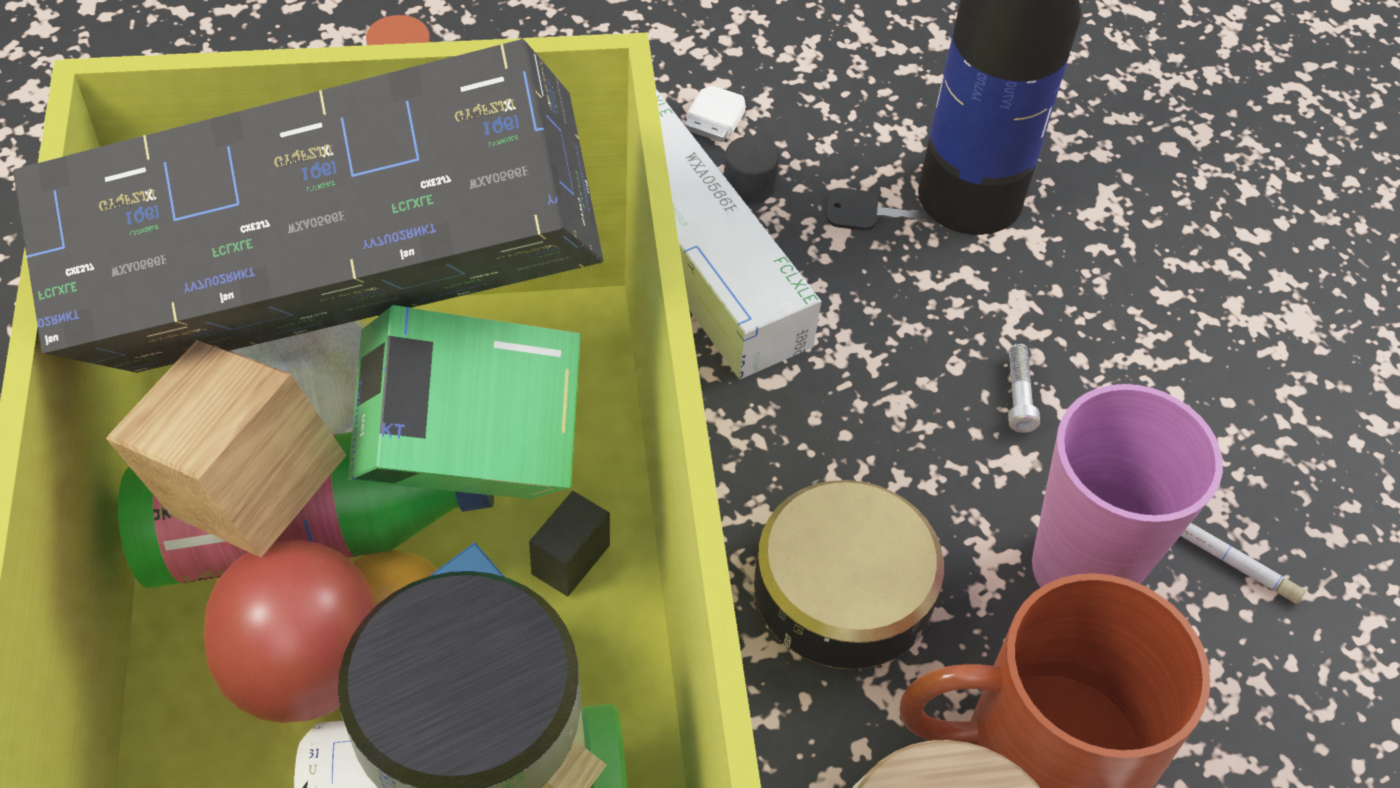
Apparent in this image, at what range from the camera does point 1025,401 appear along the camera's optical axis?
0.823 metres

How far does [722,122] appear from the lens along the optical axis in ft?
3.066

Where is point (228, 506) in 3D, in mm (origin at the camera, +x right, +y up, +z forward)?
(-177, -42, 612)

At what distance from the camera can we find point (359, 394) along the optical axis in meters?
0.669

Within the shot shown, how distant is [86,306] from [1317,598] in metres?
0.567

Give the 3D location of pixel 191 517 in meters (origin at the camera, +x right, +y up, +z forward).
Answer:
(-0.201, -0.049, 0.645)

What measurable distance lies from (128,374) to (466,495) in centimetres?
19.0

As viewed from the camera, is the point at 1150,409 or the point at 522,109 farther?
the point at 1150,409

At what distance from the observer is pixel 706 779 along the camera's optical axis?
0.612 metres

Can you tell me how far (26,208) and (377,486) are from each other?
0.575 ft

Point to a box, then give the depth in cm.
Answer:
(309, 212), 60.6 cm

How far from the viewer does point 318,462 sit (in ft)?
2.118

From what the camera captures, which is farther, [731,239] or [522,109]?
[731,239]

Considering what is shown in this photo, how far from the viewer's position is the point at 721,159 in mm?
930

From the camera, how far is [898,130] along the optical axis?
37.41 inches

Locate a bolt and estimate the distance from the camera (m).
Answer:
(1021, 392), 0.827 m

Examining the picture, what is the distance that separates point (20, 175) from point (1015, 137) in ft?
1.575

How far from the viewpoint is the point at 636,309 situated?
2.616 ft
